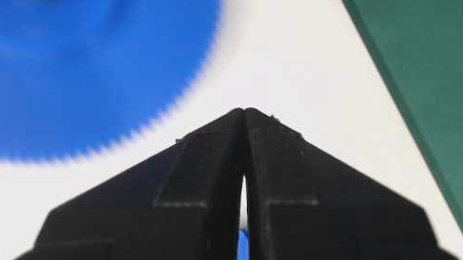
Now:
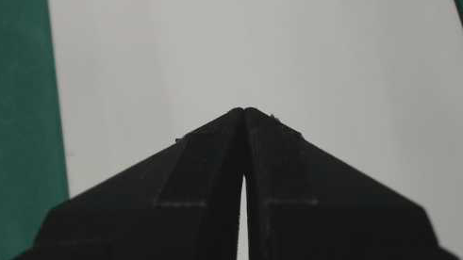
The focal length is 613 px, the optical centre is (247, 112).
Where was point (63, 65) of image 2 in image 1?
out of view
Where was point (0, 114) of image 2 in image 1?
out of view
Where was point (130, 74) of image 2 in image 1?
out of view
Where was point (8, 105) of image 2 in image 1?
out of view
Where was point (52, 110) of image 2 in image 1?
out of view
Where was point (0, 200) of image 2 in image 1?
out of view
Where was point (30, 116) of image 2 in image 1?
out of view
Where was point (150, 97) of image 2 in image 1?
out of view
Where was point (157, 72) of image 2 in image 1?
out of view
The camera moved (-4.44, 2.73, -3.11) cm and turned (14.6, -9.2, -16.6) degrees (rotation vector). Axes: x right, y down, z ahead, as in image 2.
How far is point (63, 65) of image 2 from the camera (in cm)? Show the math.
In image 1: out of view, so can't triangulate
Depth by eye ~ 32.4 cm
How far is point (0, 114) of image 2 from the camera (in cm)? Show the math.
In image 1: out of view, so can't triangulate
Depth by eye ~ 31.6 cm
